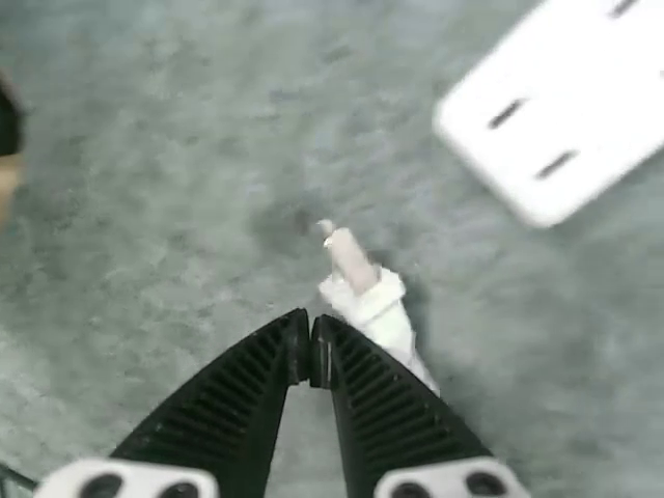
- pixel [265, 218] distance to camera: 124 mm.
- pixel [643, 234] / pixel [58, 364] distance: 187 mm.
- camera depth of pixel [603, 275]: 106 mm.
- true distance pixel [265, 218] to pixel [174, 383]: 72 mm.
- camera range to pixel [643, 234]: 100 mm.
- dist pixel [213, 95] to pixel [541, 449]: 127 mm.
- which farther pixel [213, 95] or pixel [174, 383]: Pixel [174, 383].
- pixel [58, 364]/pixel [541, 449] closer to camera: Pixel [541, 449].
